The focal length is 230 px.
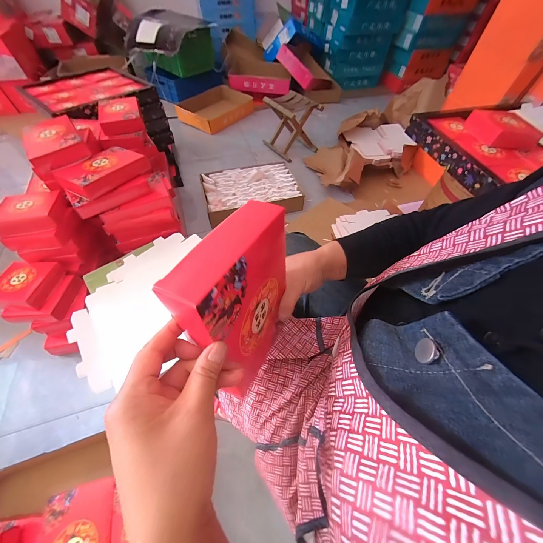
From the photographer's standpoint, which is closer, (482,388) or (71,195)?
(482,388)

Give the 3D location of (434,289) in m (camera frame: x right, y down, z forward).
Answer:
(0.134, 0.015, 0.192)

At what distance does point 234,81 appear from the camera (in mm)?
1813

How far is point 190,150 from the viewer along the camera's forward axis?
5.922 ft

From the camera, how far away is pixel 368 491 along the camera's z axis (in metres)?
0.120

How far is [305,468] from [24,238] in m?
0.813

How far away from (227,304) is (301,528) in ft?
0.893

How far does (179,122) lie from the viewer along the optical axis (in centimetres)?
168.6

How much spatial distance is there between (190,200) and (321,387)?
1.236 metres

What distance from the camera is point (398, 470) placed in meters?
0.117

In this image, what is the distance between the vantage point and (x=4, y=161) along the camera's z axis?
172.5 centimetres

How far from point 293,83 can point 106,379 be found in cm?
233.1

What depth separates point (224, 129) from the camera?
5.369 feet

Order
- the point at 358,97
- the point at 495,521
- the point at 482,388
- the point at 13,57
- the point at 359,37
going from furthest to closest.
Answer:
the point at 358,97 → the point at 359,37 → the point at 13,57 → the point at 482,388 → the point at 495,521

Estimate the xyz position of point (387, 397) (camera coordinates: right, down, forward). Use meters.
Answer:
(0.070, 0.076, 0.140)

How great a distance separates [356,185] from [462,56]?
166.9 centimetres

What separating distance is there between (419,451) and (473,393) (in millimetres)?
42

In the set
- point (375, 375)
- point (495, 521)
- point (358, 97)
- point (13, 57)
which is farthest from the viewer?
point (358, 97)

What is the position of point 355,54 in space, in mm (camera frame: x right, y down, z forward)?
(708, -1828, 1959)

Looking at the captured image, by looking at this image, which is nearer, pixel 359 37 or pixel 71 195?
pixel 71 195

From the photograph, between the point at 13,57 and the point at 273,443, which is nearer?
the point at 273,443

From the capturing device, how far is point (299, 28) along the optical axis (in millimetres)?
1809

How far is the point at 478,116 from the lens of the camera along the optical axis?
0.681m
